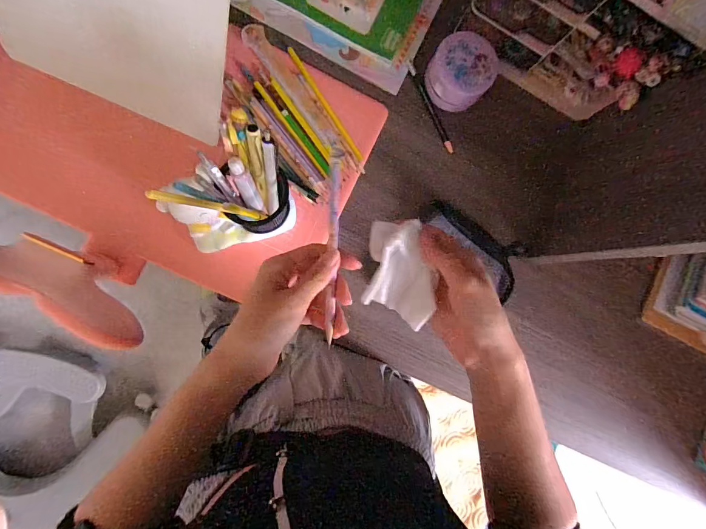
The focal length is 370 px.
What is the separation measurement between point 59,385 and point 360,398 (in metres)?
1.05

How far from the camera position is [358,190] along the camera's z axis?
1.699ft

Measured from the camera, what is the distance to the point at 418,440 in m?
0.38

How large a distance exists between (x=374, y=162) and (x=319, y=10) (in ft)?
0.69

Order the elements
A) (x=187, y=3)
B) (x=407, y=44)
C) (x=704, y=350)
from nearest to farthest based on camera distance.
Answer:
(x=187, y=3) → (x=407, y=44) → (x=704, y=350)

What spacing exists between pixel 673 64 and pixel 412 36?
0.30m

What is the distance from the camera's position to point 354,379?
0.41 meters

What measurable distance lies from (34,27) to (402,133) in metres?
0.45

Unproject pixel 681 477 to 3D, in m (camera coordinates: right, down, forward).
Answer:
(0.493, 0.320, 0.561)

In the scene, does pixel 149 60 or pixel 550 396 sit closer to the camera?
pixel 149 60

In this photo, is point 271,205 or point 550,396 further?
point 550,396

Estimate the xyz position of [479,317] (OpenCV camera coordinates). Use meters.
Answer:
(0.097, 0.041, 0.287)

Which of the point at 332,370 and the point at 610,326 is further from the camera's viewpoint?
the point at 610,326

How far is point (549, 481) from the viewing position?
291mm

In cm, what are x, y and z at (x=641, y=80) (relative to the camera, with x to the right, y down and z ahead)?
(33.2, -21.2, 43.1)

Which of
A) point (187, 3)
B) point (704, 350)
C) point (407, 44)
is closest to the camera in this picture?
point (187, 3)

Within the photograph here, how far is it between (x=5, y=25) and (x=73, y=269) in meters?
0.31

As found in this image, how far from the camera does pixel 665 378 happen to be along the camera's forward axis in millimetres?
565

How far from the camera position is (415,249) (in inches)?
12.06

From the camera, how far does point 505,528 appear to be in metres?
0.28

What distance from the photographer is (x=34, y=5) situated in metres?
0.40

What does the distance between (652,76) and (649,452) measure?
1.706 ft

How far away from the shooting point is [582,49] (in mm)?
437
